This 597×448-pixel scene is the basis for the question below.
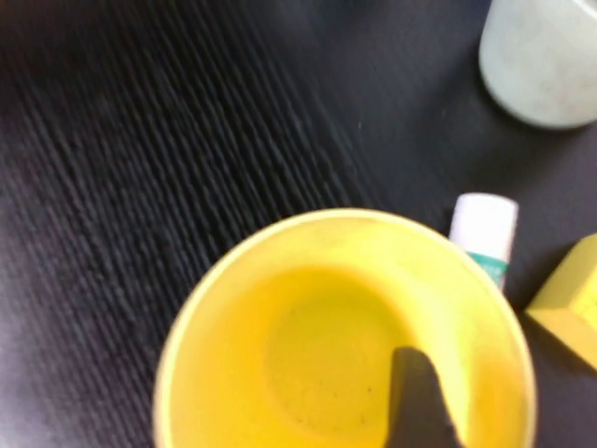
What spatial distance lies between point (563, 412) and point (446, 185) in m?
0.093

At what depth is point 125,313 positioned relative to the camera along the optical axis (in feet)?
0.674

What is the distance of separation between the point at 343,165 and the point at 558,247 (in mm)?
86

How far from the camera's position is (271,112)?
22.2 centimetres

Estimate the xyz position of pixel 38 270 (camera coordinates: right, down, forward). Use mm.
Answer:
(-93, 15, 210)

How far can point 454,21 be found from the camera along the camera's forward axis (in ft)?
0.755

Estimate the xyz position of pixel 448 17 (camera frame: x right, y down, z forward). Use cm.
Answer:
(6.4, -8.7, 23.0)

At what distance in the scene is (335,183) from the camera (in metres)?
0.216

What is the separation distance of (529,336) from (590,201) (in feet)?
0.187

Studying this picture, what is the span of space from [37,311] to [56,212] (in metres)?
0.037

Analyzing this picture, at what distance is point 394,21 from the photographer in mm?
230

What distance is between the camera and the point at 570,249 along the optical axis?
215 mm

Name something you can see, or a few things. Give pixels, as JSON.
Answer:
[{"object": "yellow cup", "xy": [317, 355]}]

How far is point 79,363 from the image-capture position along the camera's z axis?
20.4 centimetres

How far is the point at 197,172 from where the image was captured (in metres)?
0.216
